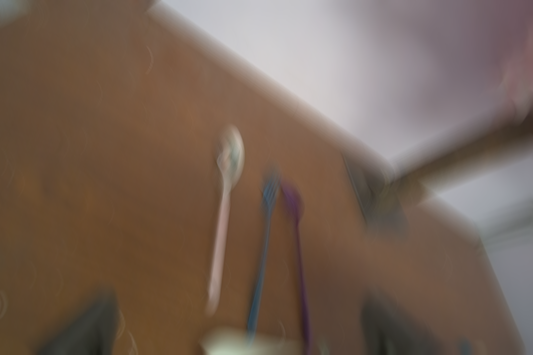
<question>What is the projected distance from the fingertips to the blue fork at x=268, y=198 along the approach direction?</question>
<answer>Approximately 26.6 cm.</answer>
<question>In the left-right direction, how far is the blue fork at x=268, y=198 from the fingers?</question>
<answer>Right 5.3 cm.</answer>
